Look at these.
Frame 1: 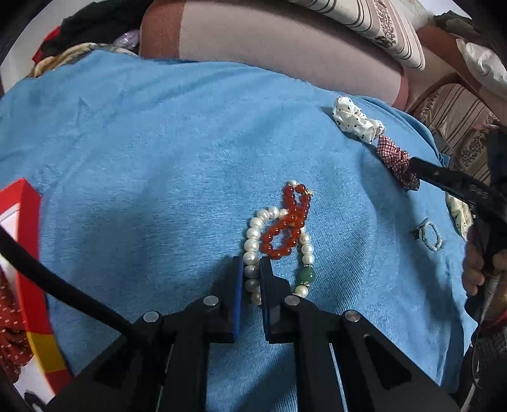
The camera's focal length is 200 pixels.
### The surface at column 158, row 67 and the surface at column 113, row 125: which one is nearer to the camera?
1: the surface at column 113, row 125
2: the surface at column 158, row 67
1: the surface at column 113, row 125

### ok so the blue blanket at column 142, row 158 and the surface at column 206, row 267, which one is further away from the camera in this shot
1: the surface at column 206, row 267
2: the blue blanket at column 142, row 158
2: the blue blanket at column 142, row 158

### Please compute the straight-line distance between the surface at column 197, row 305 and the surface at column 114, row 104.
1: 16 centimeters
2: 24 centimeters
2: 24 centimeters

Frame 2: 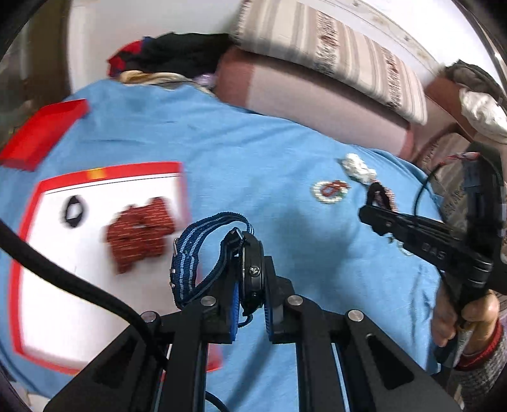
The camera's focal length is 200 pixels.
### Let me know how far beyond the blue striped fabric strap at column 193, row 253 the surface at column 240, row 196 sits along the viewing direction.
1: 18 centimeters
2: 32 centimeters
1: 18 centimeters

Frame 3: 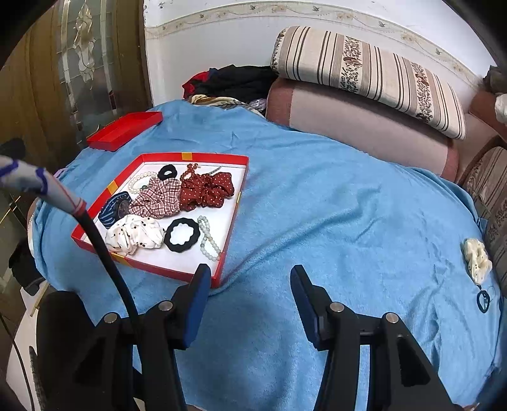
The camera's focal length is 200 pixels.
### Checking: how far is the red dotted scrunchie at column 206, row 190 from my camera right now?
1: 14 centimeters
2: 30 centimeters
2: 30 centimeters

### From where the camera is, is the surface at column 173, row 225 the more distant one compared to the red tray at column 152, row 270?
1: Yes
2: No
1: Yes

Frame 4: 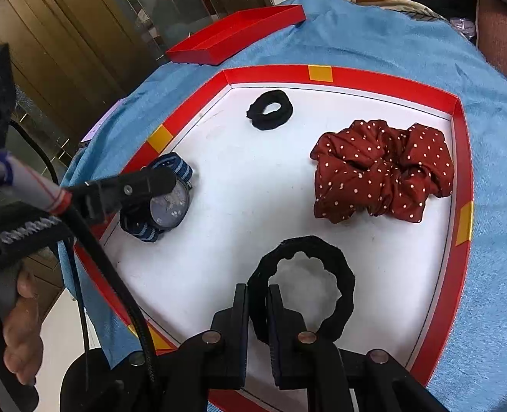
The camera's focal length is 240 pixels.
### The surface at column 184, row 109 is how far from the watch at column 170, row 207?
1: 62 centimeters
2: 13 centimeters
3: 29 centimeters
2: 13 centimeters

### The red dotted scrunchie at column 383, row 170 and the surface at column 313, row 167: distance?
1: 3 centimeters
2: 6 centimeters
2: 6 centimeters

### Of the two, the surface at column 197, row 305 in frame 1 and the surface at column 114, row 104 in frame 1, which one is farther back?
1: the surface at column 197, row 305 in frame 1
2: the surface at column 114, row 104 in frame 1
2: the surface at column 114, row 104 in frame 1

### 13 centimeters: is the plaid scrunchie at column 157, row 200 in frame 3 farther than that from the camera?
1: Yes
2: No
1: Yes

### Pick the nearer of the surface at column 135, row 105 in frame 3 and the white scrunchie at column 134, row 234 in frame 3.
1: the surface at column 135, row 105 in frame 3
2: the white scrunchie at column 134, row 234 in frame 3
2: the white scrunchie at column 134, row 234 in frame 3

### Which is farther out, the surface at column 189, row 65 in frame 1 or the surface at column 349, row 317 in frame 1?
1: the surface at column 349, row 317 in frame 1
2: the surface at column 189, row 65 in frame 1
2: the surface at column 189, row 65 in frame 1

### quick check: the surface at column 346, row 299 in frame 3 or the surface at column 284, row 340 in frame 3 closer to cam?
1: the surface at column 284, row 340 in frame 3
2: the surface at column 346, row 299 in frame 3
1: the surface at column 284, row 340 in frame 3

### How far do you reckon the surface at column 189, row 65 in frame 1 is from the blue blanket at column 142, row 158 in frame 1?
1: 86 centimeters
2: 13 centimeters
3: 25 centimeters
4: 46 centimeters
3: 25 centimeters

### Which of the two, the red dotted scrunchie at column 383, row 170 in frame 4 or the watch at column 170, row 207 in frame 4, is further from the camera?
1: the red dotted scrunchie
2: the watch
2: the watch

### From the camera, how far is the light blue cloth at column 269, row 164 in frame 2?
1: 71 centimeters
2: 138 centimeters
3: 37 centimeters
3: 37 centimeters

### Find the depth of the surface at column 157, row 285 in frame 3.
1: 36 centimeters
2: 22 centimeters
2: 22 centimeters

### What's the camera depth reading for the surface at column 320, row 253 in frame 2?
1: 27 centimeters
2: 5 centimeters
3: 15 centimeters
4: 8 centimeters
1: 27 centimeters

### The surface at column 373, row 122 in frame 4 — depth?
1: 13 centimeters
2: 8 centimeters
1: 13 centimeters

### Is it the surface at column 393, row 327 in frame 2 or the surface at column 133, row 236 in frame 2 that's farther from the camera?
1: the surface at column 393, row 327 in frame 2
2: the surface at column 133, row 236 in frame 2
1: the surface at column 393, row 327 in frame 2

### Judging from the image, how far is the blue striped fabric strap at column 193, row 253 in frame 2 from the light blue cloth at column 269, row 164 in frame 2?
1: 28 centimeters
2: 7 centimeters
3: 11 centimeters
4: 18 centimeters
1: 28 centimeters

